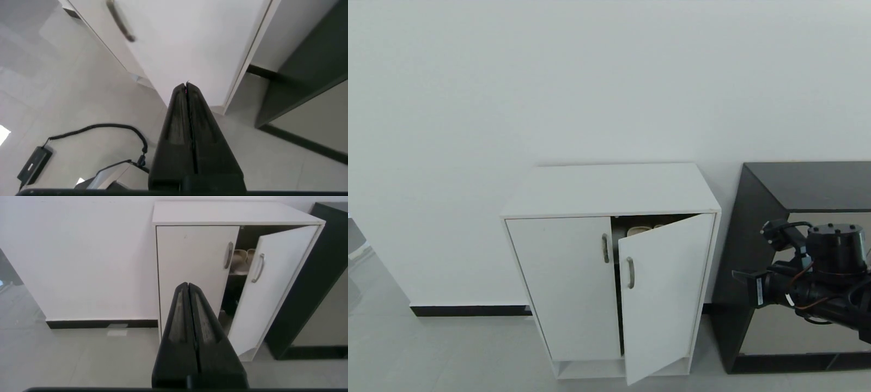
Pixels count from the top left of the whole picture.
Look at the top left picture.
Query: What depth would a depth sensor at the camera report for the pale floor located at (64,70) in centimetres? Number only.
Result: 128.3
Query: Less than 50 centimeters from the camera: is that where the spot at (68,136) is? Reply YES or NO.
Result: NO.
Query: Say how far the pale floor located at (64,70) is from the spot at (16,155). (Unit: centimetres) Number only.
Result: 64.7
Query: The spot at (79,175) is less than 46 centimeters from camera, true? Reply YES or NO.
Result: NO.
Query: How far away does the spot at (263,146) sit from the point where this was shot in centimetres? Number only.
Result: 97.5
Query: Given the spot at (258,87) and the spot at (107,63), return the one farther from the camera.
Result: spot at (107,63)
